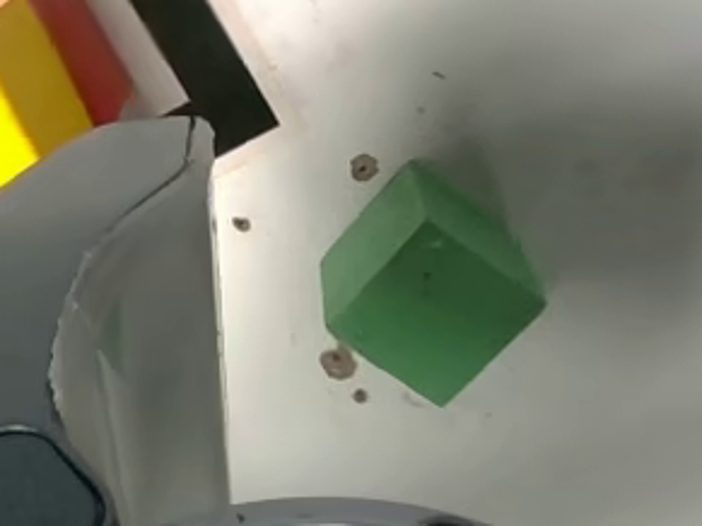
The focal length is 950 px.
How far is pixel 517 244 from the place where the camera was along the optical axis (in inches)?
10.74

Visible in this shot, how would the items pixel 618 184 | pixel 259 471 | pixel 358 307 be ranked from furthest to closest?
1. pixel 259 471
2. pixel 618 184
3. pixel 358 307

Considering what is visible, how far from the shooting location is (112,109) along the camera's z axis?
226mm

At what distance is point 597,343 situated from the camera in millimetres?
299

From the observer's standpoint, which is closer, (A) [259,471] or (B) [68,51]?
(B) [68,51]

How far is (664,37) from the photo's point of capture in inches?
10.01

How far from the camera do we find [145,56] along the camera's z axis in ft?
0.808

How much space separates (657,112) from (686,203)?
0.097 feet

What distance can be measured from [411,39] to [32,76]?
106 millimetres

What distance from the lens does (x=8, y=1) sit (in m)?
0.186

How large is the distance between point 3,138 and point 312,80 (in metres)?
0.103

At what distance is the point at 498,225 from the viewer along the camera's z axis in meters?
0.273

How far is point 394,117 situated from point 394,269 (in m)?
0.047

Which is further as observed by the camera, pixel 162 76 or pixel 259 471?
pixel 259 471

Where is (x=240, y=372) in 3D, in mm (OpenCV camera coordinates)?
(-35, 34, 297)

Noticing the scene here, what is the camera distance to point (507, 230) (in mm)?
276

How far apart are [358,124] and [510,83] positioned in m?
0.041

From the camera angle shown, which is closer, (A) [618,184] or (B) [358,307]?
(B) [358,307]

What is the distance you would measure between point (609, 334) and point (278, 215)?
10.6cm

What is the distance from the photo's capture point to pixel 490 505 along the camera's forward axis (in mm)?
328

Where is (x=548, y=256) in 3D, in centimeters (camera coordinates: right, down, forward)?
(5.6, -0.2, 28.4)

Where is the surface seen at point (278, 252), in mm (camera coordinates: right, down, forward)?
(-22, -3, 277)

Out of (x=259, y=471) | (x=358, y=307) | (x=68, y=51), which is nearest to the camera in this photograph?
(x=68, y=51)
